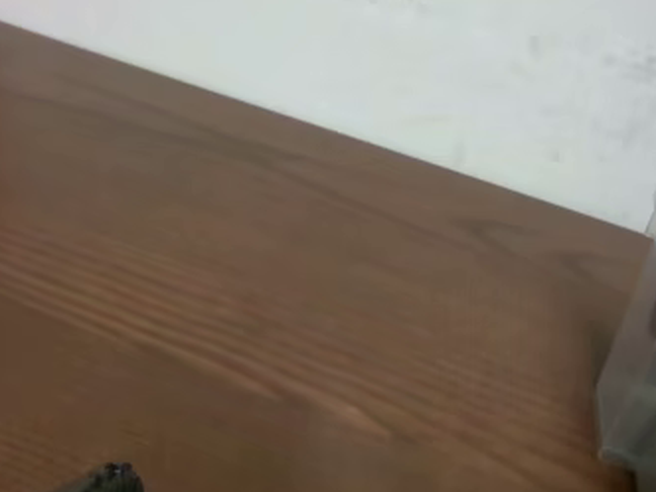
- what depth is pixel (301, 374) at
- 349 mm.
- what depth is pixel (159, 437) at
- 302 mm.
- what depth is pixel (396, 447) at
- 315 mm.
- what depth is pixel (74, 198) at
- 455 mm.
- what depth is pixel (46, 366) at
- 328 mm.
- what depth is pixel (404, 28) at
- 567 mm.
